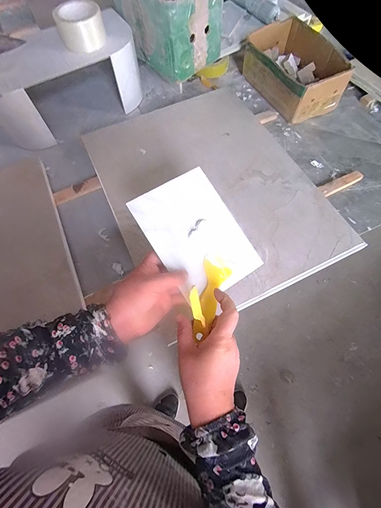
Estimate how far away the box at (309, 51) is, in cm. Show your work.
Opposite edges: (255, 30), (334, 109)
Actual span ~ 30.6 cm
Apparent span = sqrt((334 - 255)**2 + (109 - 30)**2) = 112 px
Focal length ~ 250 px
Distance from the camera = focal length * actual span / apparent span = 250 * 30.6 / 112 = 68.3 cm
